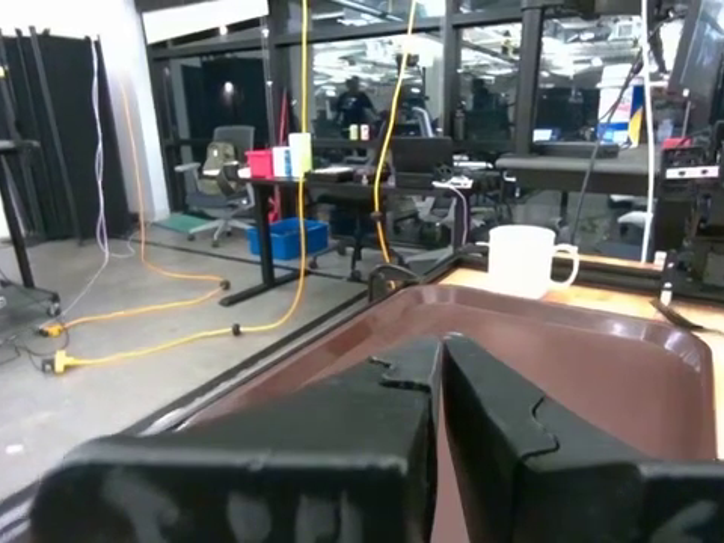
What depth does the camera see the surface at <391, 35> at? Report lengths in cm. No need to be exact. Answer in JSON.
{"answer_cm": 376}

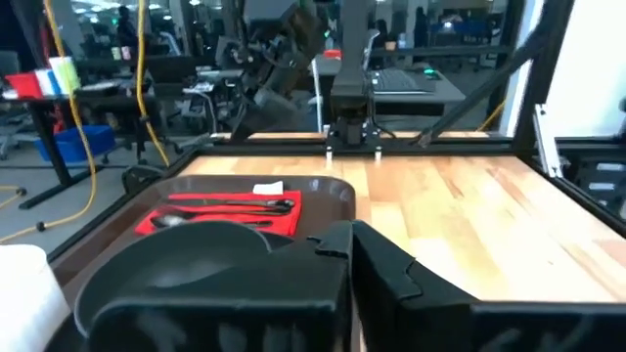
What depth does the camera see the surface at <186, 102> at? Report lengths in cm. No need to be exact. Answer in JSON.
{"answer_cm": 271}

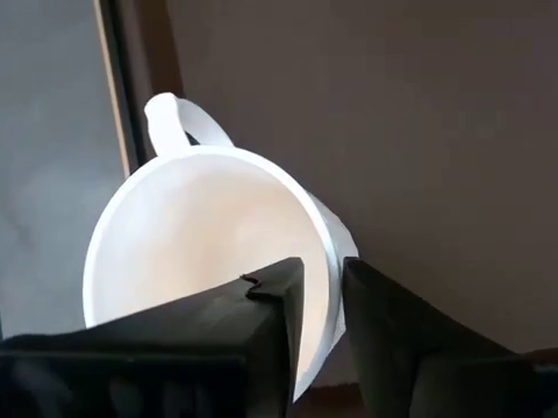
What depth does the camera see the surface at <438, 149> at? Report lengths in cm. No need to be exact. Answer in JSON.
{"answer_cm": 19}

